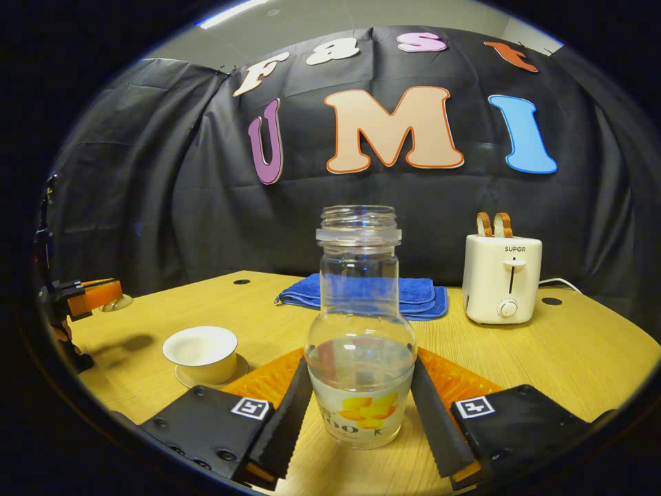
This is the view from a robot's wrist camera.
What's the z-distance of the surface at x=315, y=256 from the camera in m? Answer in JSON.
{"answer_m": 0.679}
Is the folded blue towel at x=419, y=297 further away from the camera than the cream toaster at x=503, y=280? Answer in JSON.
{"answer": true}
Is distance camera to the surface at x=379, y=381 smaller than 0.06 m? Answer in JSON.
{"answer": false}
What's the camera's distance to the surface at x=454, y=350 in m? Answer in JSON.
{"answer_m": 0.237}
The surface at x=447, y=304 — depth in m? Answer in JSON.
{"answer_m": 0.381}
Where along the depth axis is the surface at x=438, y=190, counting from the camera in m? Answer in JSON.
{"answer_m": 0.488}
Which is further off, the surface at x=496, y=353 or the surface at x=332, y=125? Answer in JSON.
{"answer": "surface at x=332, y=125"}
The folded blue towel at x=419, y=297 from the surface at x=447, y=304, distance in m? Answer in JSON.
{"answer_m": 0.061}
